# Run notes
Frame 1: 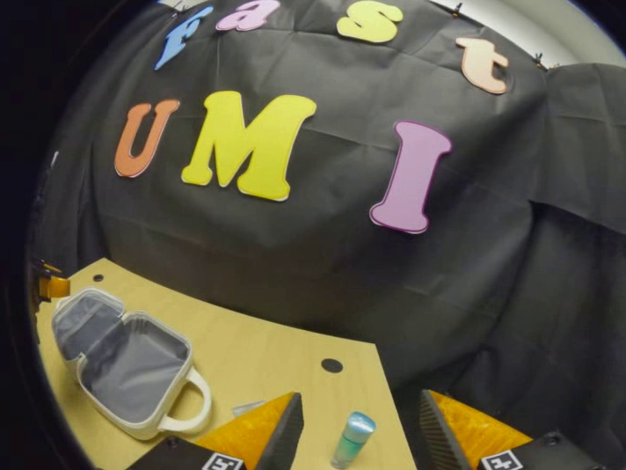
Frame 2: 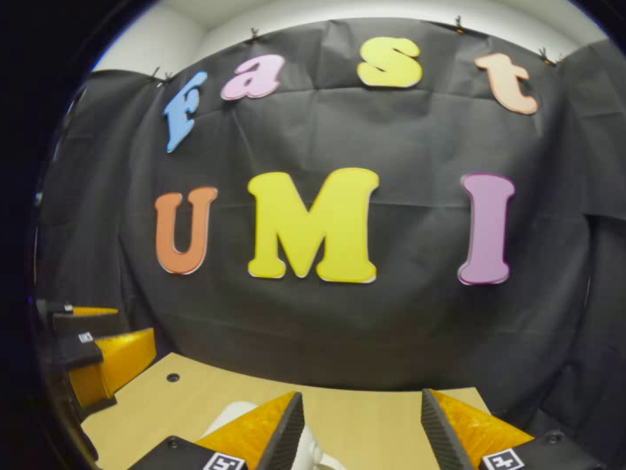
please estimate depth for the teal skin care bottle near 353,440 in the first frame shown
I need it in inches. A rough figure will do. 12
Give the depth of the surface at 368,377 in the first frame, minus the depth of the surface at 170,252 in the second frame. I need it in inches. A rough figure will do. -12
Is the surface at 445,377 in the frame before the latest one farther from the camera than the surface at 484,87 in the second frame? Yes.
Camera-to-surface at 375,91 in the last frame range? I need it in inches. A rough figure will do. 29
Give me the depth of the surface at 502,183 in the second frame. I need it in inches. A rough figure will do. 25
